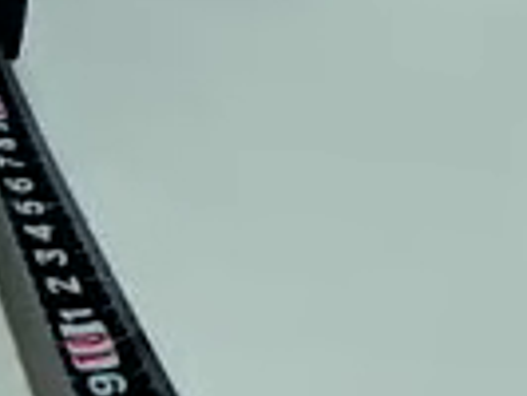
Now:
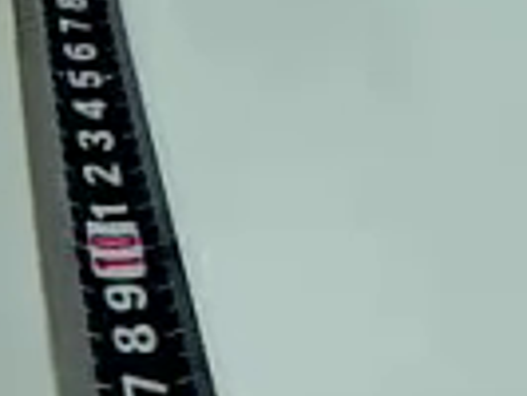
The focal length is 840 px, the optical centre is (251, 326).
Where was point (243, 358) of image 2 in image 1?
out of view
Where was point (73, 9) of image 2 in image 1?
[5, 149]
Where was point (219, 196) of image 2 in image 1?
[165, 288]
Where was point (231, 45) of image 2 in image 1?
[151, 157]
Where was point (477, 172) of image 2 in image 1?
[390, 234]
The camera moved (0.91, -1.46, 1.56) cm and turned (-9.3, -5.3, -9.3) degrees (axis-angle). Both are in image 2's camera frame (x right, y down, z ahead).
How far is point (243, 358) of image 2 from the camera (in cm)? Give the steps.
In image 1: out of view, so can't triangulate
Estimated depth ≈ 16.4 cm
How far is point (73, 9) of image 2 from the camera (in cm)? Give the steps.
In image 1: (5, 149)
Lens distortion: too large to triangulate
Estimated depth ≈ 19.7 cm
